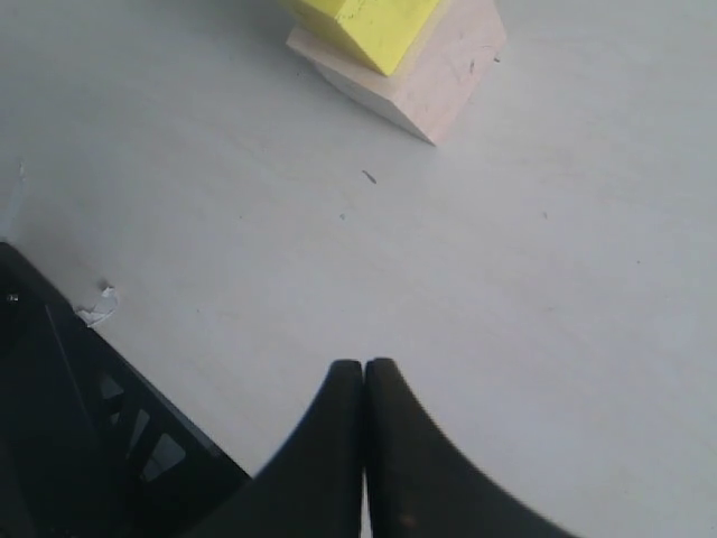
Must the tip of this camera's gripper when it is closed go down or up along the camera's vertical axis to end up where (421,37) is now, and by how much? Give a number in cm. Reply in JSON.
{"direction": "up", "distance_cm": 13.9}

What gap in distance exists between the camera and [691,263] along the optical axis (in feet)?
0.924

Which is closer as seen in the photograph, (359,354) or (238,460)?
(359,354)

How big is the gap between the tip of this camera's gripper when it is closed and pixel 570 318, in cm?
21.6

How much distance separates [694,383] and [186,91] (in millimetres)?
409

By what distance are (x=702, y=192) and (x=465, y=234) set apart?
0.405 ft

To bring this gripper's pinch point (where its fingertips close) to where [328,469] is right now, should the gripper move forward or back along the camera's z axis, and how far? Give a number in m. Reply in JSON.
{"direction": "back", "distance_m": 0.045}

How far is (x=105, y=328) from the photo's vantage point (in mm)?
459

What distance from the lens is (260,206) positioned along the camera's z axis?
409mm

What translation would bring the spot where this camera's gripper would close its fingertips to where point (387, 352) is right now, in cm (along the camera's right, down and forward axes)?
(1.8, 3.3, 22.7)

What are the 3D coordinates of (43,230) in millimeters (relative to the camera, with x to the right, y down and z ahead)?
(-289, -15, 513)

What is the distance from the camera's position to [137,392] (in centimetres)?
52.1

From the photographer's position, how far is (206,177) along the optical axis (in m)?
0.436

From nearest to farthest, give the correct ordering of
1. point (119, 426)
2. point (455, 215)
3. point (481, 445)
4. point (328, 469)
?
point (328, 469)
point (481, 445)
point (455, 215)
point (119, 426)

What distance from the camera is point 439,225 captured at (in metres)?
0.344

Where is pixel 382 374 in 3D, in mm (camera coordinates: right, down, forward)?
(5, 25, 107)

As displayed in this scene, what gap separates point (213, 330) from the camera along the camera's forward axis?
0.411m

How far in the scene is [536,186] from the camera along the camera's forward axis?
12.66 inches

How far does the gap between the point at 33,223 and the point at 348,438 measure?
0.533m

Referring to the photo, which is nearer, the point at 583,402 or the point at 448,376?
the point at 583,402

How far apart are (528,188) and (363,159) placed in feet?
0.367

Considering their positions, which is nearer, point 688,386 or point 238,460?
point 688,386

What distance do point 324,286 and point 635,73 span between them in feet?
0.737

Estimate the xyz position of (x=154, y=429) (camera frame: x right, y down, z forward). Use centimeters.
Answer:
(-20.3, 18.4, 55.7)

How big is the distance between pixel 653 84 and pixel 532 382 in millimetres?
175

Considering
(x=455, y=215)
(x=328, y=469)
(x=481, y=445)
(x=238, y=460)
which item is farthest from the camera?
(x=238, y=460)

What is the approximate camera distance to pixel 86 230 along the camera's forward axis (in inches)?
19.19
